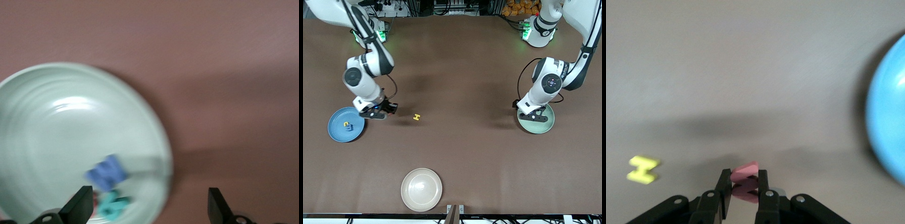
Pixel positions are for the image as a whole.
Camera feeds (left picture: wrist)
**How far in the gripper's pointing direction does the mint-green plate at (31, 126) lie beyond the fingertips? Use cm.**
5.3 cm

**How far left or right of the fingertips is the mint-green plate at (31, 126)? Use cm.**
13.5 cm left

